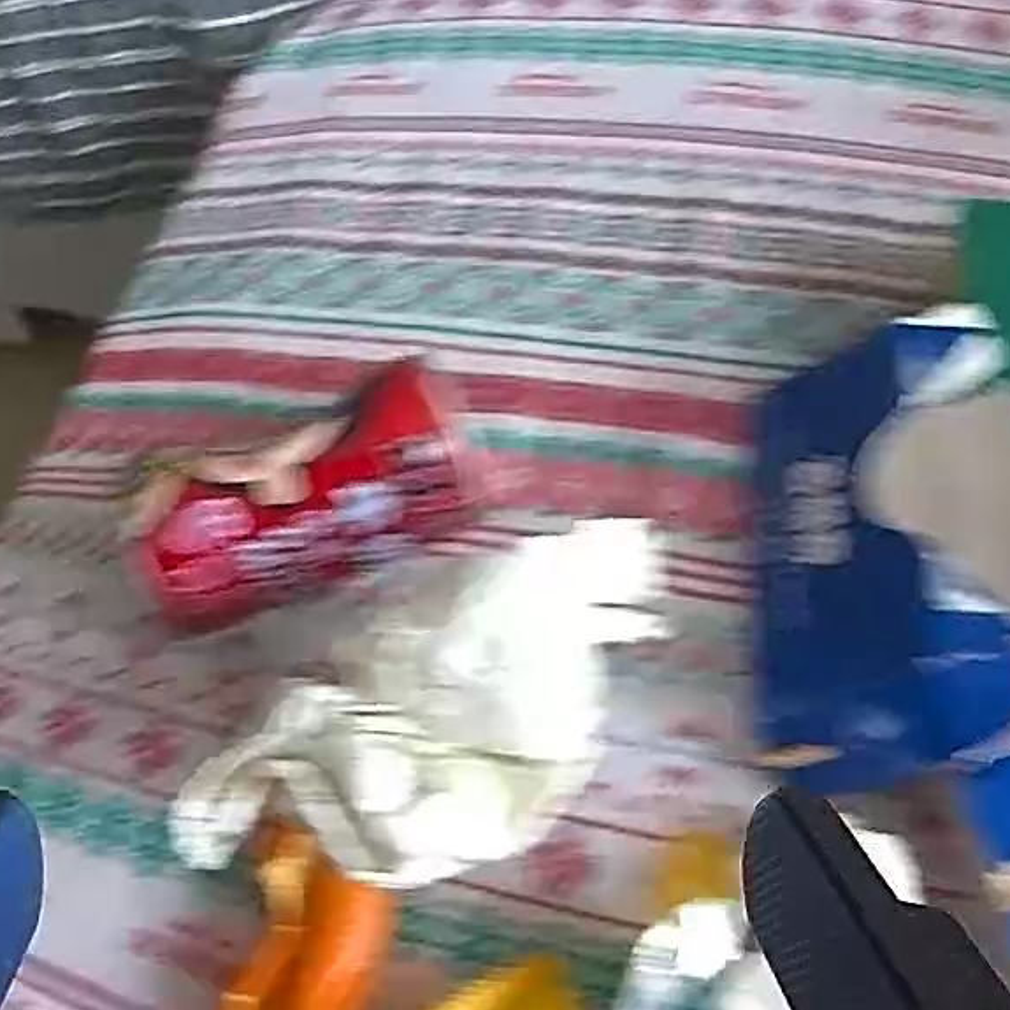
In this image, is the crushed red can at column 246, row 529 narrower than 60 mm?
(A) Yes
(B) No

(A) Yes

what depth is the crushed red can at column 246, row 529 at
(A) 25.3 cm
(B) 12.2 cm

(A) 25.3 cm

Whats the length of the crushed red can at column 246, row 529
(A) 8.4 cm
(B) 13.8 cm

(A) 8.4 cm

